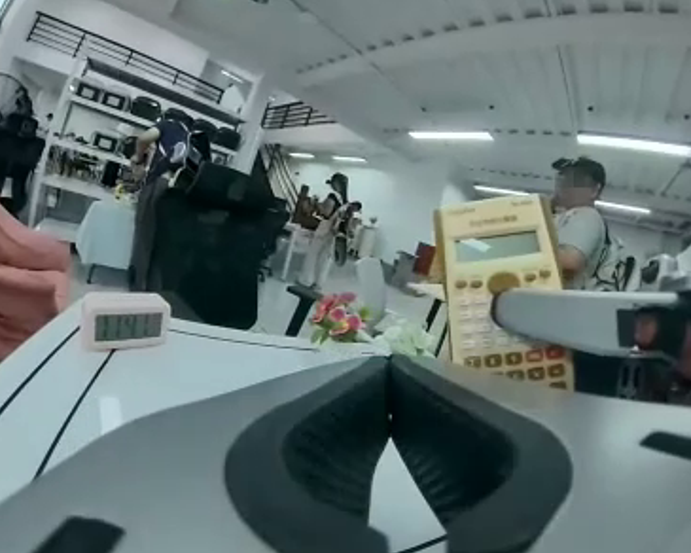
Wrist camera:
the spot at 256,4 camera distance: 198.2 centimeters.
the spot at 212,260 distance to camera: 108.9 centimeters.
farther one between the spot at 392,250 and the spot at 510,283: The spot at 392,250.
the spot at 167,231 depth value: 95.1 centimeters.
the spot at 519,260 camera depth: 14.9 centimeters.
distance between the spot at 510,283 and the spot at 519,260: 1.5 centimeters.
